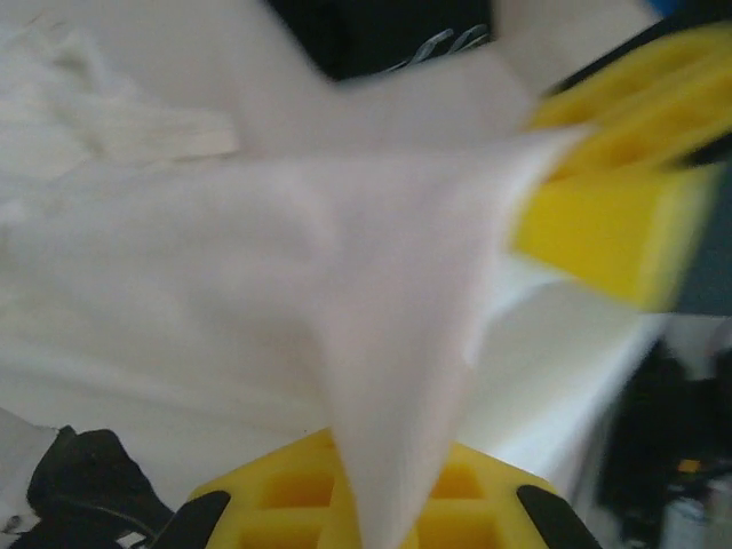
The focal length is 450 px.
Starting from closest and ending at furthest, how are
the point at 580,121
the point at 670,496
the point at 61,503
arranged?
the point at 580,121, the point at 61,503, the point at 670,496

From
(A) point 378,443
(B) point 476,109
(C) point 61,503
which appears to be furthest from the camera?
(B) point 476,109

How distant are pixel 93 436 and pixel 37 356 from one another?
46 millimetres

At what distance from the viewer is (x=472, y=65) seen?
19.55 inches

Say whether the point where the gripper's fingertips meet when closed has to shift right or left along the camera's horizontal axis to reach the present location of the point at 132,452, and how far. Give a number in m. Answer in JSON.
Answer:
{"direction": "left", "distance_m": 0.114}

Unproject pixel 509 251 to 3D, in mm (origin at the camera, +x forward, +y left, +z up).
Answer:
(104, -33, 5)

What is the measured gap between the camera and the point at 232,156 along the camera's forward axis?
0.304 metres

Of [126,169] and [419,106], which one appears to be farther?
[419,106]

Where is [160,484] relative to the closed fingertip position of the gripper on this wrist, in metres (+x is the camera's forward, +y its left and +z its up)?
(0.122, 0.101, -0.067)

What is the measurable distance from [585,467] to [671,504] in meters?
0.109

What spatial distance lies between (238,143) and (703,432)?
1.390 ft

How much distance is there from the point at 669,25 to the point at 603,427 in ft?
1.164

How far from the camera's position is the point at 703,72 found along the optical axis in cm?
9.2

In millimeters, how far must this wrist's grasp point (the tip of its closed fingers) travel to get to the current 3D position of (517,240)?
54

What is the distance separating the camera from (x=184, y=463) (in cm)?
22.3

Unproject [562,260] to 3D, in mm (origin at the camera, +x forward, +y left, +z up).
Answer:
(97, -43, 3)

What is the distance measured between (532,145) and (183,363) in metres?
0.187

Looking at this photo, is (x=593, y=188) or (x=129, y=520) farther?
(x=129, y=520)

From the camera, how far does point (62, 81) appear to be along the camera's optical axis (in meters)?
0.266

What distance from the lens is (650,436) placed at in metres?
0.386

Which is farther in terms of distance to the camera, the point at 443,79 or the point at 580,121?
the point at 443,79

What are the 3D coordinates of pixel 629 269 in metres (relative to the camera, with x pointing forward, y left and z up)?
(0.090, -0.053, 0.001)

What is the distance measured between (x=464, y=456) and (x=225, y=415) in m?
0.194

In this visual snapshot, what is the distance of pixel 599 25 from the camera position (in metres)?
0.501

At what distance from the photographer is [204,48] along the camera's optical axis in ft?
1.069

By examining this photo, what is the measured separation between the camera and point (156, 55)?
30.4 centimetres

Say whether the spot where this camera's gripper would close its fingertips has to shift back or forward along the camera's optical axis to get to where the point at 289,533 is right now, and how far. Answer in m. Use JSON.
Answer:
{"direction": "back", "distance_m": 0.034}
